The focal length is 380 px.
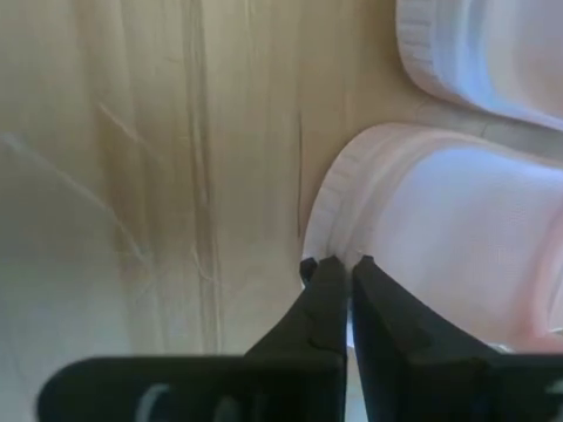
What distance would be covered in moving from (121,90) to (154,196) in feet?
0.073

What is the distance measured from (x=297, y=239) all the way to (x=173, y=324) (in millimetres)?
40

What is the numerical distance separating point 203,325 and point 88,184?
0.047 m

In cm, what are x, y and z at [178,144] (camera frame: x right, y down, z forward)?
(-2.2, -1.4, 8.4)

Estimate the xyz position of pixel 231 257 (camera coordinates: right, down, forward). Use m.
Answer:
(-0.013, 0.012, 0.101)

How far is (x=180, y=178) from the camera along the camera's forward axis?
0.284 feet

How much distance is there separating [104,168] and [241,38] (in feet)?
0.129

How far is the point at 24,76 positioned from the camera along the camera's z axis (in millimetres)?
67

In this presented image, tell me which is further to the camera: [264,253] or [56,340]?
[264,253]

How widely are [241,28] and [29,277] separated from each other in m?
0.066

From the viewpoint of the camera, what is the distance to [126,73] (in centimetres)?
7.4

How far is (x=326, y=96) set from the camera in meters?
0.099

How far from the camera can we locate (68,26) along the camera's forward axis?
0.068m

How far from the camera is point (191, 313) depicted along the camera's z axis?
100mm

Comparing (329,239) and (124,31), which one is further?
(329,239)

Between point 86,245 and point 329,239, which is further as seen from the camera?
point 329,239

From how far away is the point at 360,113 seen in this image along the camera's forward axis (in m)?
0.107

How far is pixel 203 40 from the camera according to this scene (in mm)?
79

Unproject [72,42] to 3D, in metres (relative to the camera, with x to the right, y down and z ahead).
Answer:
(-0.036, -0.029, 0.069)

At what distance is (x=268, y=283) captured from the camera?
0.110m

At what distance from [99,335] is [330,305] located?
5.4cm
